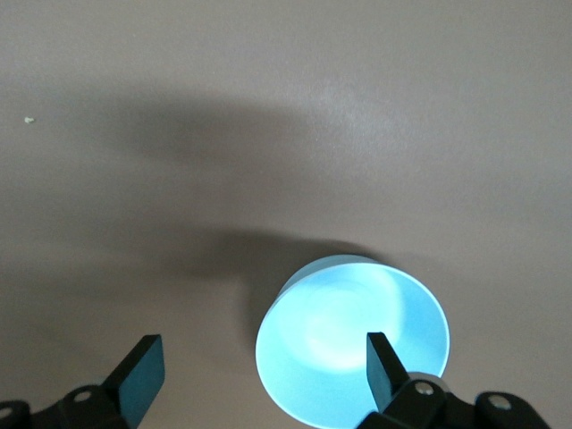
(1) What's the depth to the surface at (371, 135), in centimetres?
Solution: 22.3 centimetres
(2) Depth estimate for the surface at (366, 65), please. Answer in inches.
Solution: 8.4 inches
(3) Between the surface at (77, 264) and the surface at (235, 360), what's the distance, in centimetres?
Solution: 13.2 centimetres
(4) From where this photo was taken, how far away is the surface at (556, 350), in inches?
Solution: 10.4 inches
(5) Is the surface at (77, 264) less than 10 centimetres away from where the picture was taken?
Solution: no
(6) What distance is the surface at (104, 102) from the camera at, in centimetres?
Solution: 21.4 centimetres
